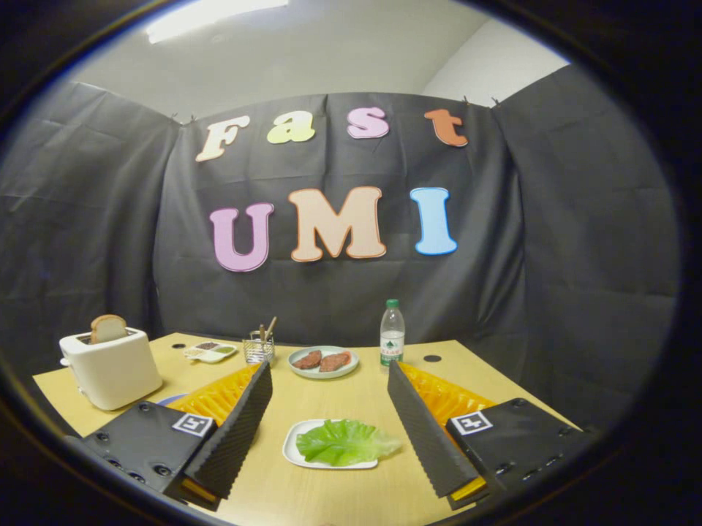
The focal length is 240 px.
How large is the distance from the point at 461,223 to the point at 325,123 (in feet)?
2.789

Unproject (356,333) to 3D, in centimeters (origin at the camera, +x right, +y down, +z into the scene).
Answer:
(2.4, 32.7, 93.4)

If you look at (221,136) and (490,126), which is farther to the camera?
(221,136)

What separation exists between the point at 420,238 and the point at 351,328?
0.504m

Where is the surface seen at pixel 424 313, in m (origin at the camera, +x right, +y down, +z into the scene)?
(0.294, 0.225, 0.905)

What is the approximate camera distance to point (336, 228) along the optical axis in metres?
0.964

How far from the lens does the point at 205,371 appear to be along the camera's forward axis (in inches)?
21.68

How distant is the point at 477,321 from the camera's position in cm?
86.5

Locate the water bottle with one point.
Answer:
(392, 332)

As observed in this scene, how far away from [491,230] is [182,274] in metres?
1.410

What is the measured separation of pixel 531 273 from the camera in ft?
2.630

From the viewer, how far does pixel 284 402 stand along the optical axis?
439mm

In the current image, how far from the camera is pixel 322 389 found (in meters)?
0.510

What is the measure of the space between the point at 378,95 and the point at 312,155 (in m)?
0.602

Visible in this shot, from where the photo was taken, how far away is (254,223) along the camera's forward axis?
3.208 ft

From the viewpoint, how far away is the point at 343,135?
0.997 meters
